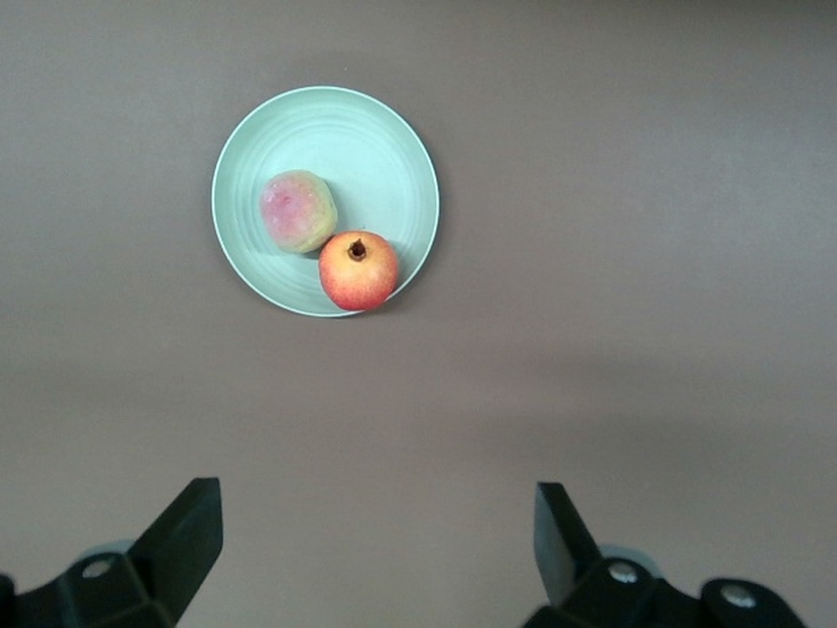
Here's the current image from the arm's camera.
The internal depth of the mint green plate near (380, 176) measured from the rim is 0.02 metres.
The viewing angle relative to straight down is 9 deg.
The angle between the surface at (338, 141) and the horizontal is 2 deg.
